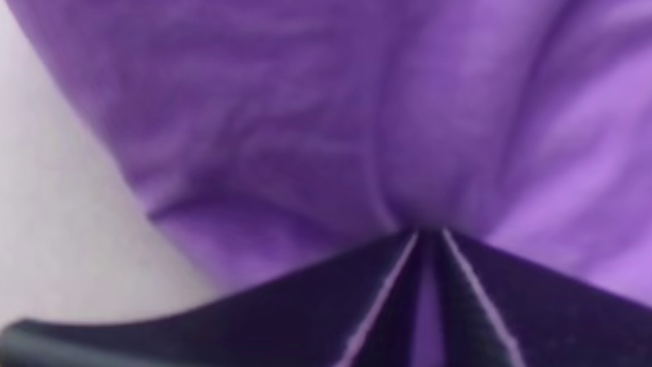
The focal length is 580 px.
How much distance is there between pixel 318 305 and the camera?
67 mm

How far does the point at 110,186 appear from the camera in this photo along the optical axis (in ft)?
0.403

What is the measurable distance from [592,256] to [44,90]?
122mm

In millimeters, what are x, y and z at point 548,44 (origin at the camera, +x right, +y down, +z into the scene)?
(44, -27, 109)

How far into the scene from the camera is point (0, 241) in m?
0.116

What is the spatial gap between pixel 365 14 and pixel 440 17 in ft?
0.049

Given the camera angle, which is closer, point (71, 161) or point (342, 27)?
point (342, 27)

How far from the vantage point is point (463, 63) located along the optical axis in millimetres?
104

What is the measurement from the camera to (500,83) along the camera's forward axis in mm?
104

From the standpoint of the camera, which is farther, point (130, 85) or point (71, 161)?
point (71, 161)

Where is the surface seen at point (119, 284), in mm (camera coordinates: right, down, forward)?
(-47, 23, 124)

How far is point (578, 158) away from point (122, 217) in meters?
0.098

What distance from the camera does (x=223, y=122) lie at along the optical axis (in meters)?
0.101

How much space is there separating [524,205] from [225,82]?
62 mm

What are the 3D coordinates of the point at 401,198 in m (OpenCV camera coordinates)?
(0.014, 0.003, 0.109)

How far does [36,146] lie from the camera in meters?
0.117

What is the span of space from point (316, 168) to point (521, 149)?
0.135 ft

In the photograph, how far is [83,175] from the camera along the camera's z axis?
0.121 meters

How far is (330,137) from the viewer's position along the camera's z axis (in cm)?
10.2
